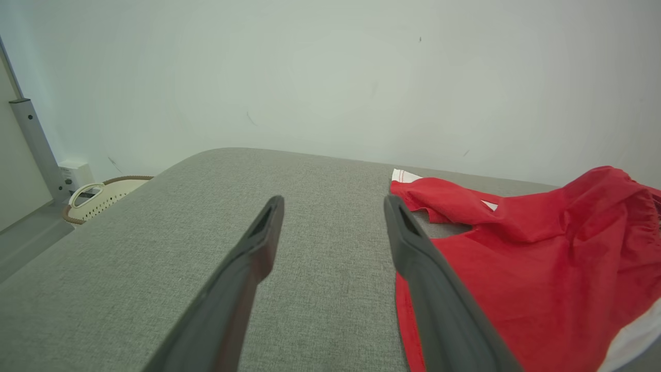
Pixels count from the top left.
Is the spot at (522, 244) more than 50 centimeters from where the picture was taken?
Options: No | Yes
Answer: No
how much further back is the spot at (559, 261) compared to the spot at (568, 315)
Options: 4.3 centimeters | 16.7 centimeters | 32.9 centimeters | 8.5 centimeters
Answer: 4.3 centimeters
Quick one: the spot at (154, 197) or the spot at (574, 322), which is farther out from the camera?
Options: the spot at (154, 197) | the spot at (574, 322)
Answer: the spot at (154, 197)
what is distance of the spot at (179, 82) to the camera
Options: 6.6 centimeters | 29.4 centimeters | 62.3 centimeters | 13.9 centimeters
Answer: 62.3 centimeters
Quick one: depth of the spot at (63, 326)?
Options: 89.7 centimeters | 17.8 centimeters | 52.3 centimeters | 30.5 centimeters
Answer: 17.8 centimeters
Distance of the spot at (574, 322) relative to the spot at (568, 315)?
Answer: 0.7 centimeters
